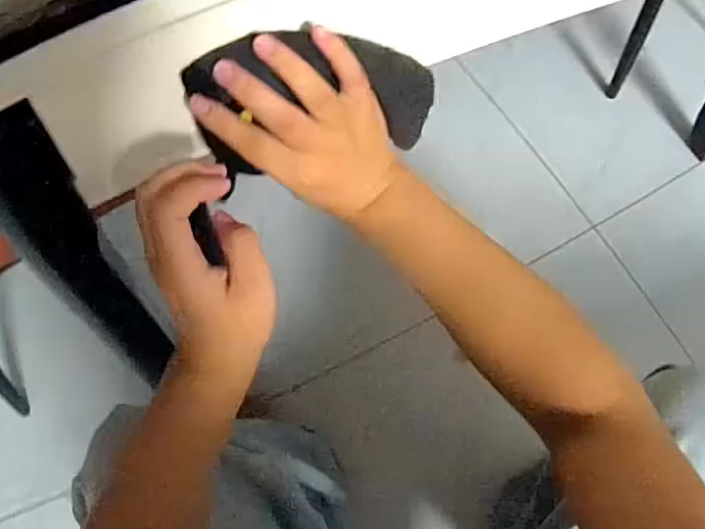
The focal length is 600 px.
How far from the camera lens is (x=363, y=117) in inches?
14.01

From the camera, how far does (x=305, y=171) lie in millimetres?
348

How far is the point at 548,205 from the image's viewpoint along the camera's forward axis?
3.400 feet

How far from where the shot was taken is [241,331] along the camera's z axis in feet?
1.067

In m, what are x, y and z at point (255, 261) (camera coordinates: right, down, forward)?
(-0.052, -0.001, 0.319)

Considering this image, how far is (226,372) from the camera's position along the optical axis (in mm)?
336

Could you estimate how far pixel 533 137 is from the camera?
1.123m

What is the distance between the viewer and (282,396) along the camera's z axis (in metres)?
0.907

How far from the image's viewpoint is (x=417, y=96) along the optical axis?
37.2cm

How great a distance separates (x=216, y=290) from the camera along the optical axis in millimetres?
309
